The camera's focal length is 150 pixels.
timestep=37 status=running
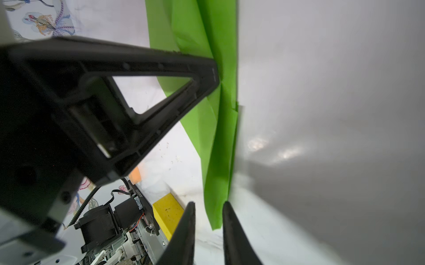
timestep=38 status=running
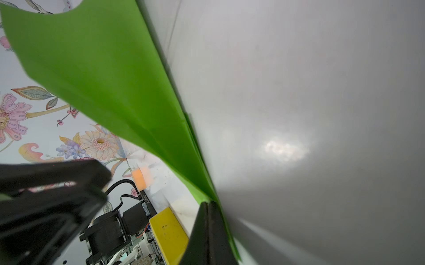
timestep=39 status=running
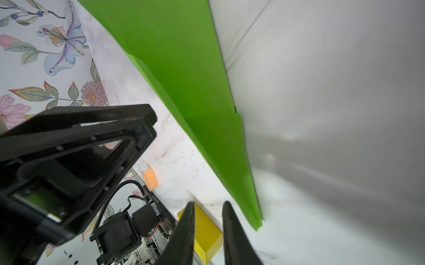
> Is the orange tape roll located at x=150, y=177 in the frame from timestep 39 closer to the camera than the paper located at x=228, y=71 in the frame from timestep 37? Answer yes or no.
no
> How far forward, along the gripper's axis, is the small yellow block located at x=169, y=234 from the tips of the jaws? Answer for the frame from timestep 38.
45 millimeters
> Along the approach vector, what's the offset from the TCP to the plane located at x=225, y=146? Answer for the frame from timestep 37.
23 millimeters
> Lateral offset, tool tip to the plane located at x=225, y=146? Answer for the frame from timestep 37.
right 13 millimeters
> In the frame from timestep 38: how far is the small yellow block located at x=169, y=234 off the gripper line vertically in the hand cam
down 107 millimeters
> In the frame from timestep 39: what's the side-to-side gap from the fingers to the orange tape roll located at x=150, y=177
left 128 millimeters
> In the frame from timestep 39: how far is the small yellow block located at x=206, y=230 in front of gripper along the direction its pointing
49 millimeters
